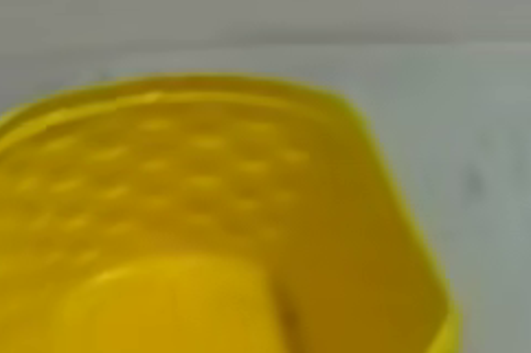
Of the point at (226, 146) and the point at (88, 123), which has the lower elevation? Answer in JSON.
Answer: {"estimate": "point at (226, 146)"}
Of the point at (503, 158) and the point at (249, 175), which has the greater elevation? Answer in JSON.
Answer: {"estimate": "point at (249, 175)"}
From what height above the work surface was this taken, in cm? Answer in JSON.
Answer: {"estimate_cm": 33.1}
